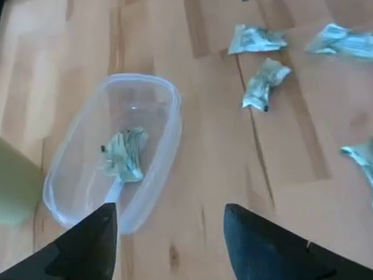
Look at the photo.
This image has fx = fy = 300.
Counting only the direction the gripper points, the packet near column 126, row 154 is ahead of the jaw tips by 168 mm.
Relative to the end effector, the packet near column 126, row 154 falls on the left.
